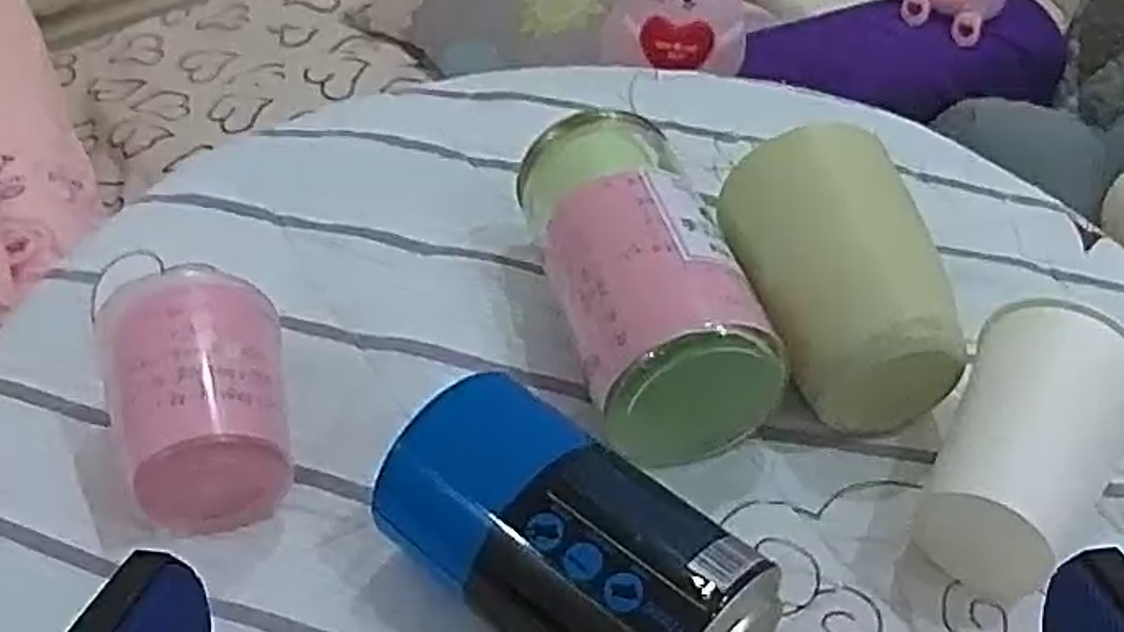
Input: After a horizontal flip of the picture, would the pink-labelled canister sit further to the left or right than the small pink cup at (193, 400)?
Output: left
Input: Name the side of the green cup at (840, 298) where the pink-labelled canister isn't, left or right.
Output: right
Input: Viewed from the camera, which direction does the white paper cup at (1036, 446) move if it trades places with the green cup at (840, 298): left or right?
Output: left
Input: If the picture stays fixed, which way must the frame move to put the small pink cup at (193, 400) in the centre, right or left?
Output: left
